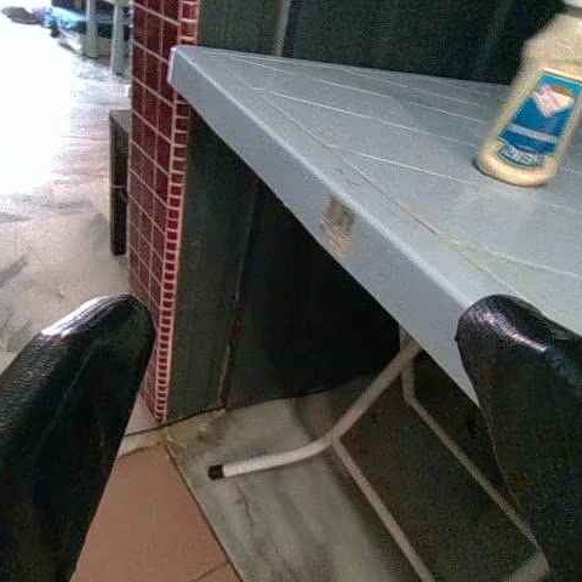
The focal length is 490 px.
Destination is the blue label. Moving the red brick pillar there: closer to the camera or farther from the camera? closer
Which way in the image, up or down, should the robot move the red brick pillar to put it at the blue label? down
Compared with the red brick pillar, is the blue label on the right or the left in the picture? right
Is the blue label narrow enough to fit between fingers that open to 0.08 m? yes
